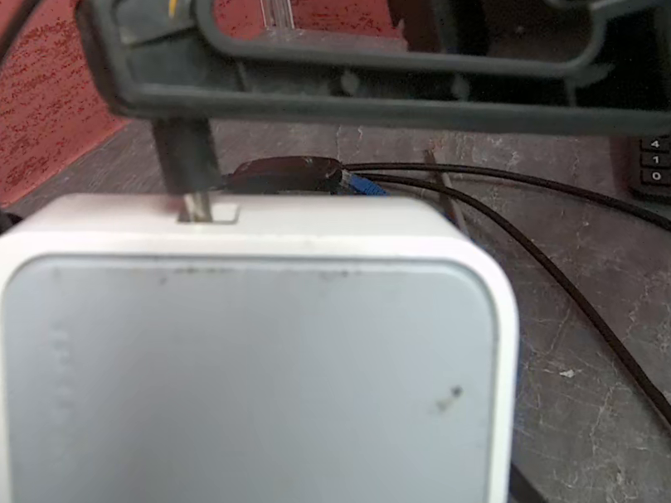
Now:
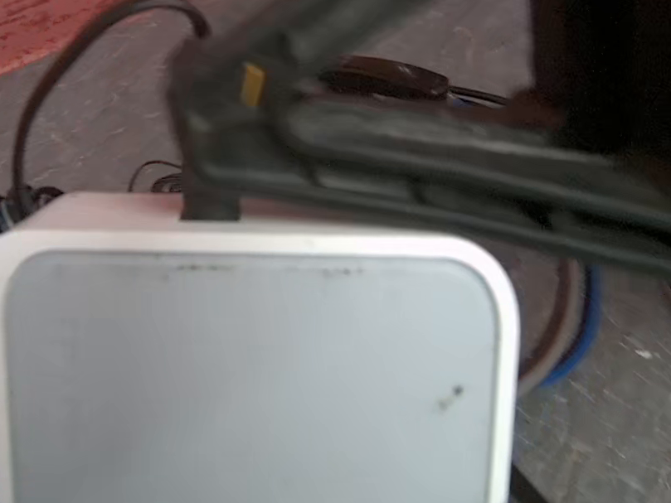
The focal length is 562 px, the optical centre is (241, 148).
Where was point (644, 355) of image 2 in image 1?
[567, 374]
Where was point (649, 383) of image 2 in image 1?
[578, 401]
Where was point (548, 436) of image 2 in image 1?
hidden
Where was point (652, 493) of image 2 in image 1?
out of view
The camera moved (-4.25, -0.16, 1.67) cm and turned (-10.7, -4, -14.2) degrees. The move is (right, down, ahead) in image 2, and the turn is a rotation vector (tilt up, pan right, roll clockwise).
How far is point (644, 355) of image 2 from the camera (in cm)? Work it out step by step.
In image 1: (567, 374)
Lens distortion: small, but non-square pixels can throw off triangulation
Depth by eye ≈ 30.8 cm
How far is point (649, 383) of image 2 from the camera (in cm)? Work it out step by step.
In image 1: (578, 401)
Lens distortion: small, but non-square pixels can throw off triangulation
Depth by eye ≈ 29.7 cm
